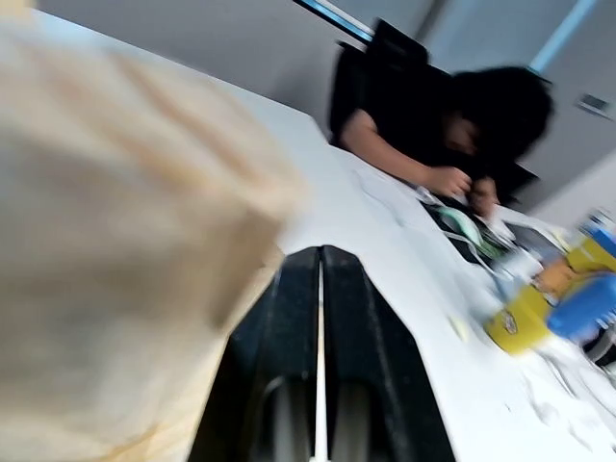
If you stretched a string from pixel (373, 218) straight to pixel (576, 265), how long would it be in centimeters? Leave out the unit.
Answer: 30.5
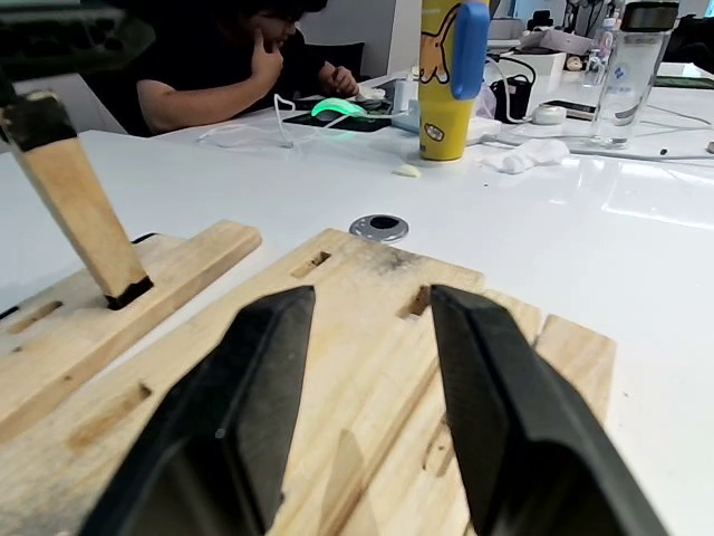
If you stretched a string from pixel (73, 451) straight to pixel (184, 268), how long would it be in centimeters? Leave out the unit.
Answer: 14.0
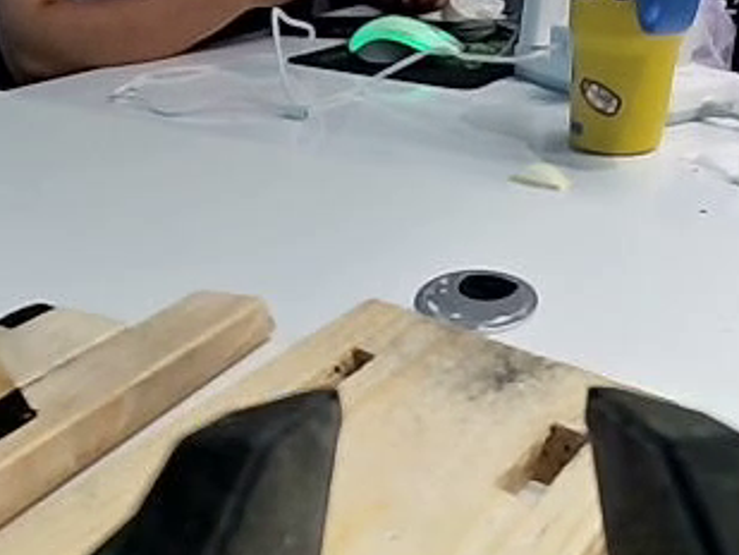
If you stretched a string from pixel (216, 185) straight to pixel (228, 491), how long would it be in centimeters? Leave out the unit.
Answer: 45.3
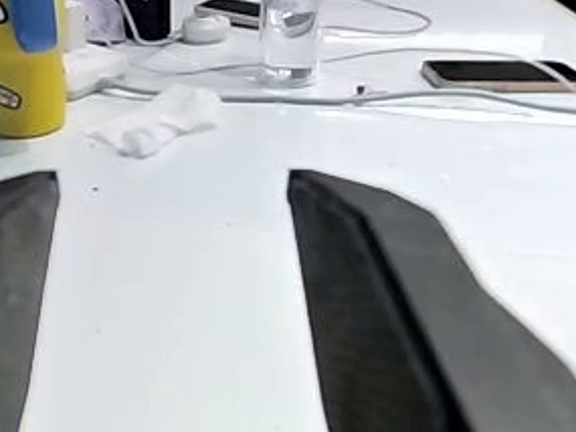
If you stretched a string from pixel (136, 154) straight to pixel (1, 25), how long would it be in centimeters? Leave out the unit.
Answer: 14.3
